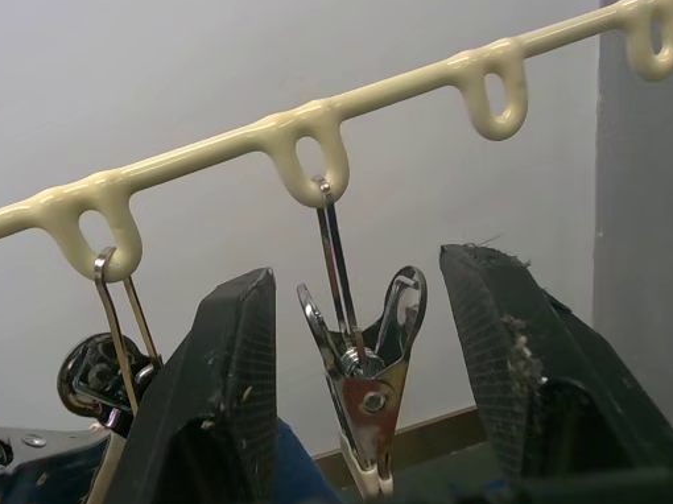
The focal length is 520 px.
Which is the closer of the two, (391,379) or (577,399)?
(577,399)

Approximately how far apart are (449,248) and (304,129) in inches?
1.75

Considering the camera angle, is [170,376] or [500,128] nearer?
[170,376]

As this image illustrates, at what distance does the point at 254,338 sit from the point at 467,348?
0.128ft

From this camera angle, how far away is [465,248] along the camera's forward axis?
10.3 cm

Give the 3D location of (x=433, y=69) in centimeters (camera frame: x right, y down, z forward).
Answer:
(2.5, -4.8, 13.6)

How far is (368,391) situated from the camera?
10.5 centimetres

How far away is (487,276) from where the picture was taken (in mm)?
85

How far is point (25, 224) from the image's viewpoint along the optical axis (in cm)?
11.5

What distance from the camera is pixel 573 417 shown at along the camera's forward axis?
67 millimetres

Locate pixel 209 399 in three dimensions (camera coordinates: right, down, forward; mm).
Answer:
(-17, 19, 68)

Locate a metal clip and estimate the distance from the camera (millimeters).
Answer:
(359,381), 105 millimeters

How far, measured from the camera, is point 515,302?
78mm

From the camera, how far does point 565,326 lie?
0.073 metres

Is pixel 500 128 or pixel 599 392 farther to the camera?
pixel 500 128

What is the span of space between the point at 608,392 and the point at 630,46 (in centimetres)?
11.8

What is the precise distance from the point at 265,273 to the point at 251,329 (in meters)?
0.030

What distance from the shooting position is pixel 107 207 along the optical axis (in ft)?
0.395
